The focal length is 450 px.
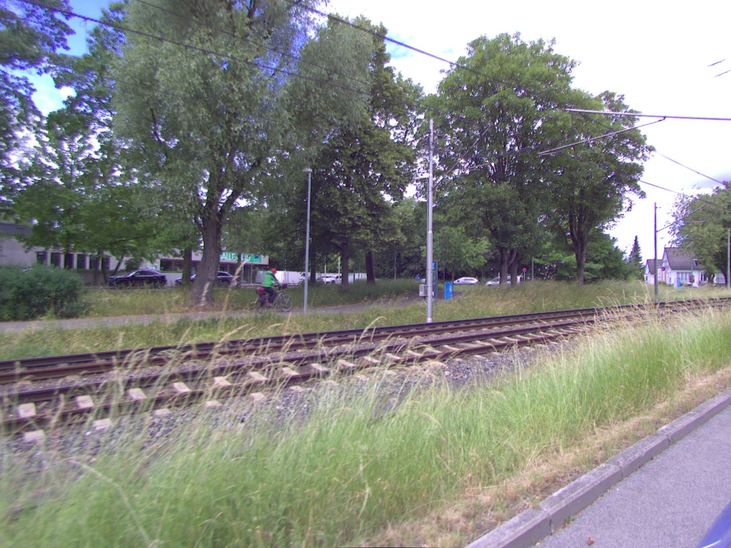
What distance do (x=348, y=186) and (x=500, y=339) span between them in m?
15.7

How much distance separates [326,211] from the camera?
1003 inches

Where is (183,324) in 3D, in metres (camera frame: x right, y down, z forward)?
(-5.99, 1.60, 15.29)

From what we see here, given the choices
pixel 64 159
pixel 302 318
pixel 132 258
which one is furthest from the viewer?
pixel 132 258

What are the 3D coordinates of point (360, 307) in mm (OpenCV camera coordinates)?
(-210, 1624, 22847)

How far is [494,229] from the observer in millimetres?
29083

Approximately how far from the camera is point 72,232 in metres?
36.1

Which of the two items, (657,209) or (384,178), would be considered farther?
(657,209)

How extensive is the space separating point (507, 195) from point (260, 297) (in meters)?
14.8

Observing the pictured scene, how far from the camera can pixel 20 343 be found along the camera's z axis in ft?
38.0

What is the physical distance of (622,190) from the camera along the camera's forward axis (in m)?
36.7

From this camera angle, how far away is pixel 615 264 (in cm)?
5911

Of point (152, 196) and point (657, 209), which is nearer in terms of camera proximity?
point (152, 196)

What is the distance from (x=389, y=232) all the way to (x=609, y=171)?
19.6m

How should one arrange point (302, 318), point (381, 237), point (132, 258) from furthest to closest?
point (132, 258) → point (381, 237) → point (302, 318)

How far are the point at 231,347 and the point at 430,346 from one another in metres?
4.96

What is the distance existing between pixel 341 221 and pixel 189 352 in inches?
568

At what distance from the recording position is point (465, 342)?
38.7 ft

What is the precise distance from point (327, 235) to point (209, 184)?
31.5ft

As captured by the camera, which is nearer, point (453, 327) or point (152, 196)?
point (453, 327)

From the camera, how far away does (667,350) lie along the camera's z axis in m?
6.37

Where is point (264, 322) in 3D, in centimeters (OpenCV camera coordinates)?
(-374, 172, 1706)

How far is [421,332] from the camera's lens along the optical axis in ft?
45.0
